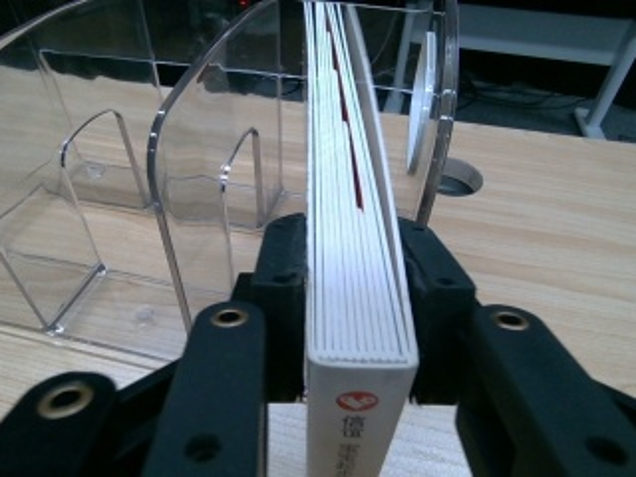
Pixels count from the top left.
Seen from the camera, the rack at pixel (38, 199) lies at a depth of nineteen centimetres.
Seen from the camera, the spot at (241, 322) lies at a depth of seven centimetres.
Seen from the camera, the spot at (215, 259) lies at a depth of nineteen centimetres.
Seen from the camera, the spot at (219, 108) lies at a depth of seventeen centimetres.
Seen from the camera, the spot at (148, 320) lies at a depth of twenty-two centimetres.
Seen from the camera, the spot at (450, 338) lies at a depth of eight centimetres.
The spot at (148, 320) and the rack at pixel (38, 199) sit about eight centimetres from each other.
